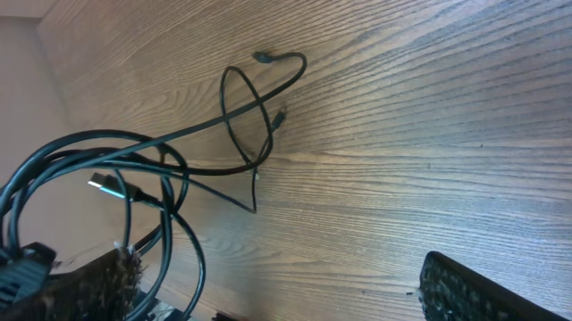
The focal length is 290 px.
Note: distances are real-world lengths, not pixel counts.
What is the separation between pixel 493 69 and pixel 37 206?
96.2cm

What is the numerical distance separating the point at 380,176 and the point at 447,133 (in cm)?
8.2

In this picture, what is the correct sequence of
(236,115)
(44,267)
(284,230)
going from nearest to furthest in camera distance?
(44,267)
(236,115)
(284,230)

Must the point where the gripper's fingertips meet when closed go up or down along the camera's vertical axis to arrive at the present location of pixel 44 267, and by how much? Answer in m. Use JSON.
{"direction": "down", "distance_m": 0.031}

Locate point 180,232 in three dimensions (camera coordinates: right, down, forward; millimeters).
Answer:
(-224, 160, 632)

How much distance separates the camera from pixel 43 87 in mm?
750

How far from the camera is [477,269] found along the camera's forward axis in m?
0.29

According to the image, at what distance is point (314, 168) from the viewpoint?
0.37 m

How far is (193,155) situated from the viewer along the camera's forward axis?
20.20 inches

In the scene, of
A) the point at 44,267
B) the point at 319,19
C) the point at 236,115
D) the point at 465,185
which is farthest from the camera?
the point at 236,115

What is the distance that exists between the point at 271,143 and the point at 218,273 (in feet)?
1.14

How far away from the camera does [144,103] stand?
55.3cm

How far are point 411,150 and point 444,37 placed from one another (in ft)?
0.35

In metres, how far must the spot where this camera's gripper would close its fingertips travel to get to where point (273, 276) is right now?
0.43

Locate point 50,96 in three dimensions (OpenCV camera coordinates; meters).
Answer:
(-0.618, -0.165, 0.762)

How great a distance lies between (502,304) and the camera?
0.06 metres

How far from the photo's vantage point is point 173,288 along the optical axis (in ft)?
2.50

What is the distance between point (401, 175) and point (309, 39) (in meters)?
0.18

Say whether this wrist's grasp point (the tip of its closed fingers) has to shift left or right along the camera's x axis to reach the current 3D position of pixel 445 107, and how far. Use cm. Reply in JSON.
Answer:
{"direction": "right", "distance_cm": 14.8}

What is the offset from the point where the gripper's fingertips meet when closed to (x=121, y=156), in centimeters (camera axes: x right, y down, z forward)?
(-10.7, -3.6, 9.6)

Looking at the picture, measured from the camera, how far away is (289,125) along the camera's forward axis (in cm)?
37.1

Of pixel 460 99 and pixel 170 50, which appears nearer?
pixel 460 99

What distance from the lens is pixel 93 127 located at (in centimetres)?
72.5

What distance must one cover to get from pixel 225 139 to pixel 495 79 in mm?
342

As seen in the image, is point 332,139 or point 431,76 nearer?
point 431,76

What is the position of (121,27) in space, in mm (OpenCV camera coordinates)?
(-289, -237, 515)
